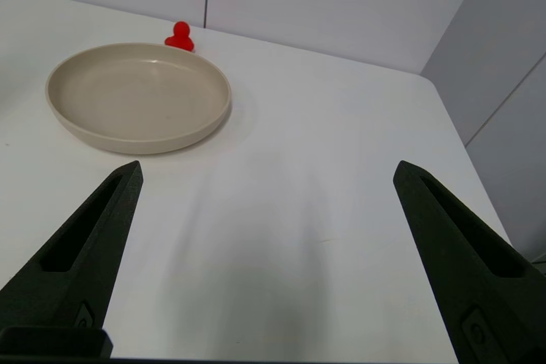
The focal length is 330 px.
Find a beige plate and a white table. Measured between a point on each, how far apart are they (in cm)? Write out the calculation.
Beige plate: at (138, 97), depth: about 41.7 cm
White table: at (343, 153), depth: about 40.5 cm
Gap across the image: about 26.6 cm
Depth gap = 41.7 - 40.5 = 1.2 cm
Total distance = sqrt(gap across the image^2 + depth gap^2) = sqrt(26.6^2 + 1.2^2) = 26.6 cm
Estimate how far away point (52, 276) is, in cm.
7.7
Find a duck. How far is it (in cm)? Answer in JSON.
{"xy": [179, 37], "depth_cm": 50.1}
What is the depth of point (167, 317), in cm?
23.7
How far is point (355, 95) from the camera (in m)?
0.514
